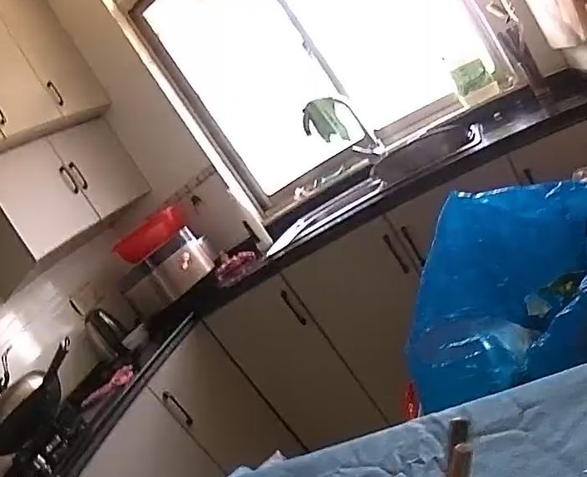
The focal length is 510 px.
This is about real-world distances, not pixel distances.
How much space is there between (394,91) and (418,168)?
626 millimetres

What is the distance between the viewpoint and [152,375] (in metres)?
1.426

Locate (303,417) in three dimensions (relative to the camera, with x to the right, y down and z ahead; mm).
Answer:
(26, 635, 1751)

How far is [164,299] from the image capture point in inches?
65.54

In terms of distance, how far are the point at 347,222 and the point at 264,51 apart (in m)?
0.975

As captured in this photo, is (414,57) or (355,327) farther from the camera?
(414,57)

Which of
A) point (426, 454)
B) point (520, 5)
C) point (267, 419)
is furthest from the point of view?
point (267, 419)

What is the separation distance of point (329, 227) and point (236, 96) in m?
0.950

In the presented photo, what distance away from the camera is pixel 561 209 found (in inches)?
24.94

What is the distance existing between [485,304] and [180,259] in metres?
1.200

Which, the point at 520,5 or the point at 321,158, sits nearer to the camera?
the point at 520,5

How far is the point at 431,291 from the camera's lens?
674mm

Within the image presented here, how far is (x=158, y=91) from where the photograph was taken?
208.2 cm

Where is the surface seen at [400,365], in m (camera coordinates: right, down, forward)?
(0.335, 0.398, 1.542)

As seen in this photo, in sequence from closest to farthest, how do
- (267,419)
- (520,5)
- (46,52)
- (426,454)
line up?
(426,454)
(520,5)
(267,419)
(46,52)

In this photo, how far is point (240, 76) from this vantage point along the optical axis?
2078 mm

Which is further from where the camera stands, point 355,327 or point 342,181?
point 342,181

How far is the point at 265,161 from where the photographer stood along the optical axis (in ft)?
7.161

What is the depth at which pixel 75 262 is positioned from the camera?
2.068 meters

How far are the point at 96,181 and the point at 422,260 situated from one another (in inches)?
52.76

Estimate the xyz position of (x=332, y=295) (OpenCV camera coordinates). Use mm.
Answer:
(116, 171, 1529)

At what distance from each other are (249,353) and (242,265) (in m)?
0.322

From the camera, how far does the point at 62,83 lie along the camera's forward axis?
1.940 metres
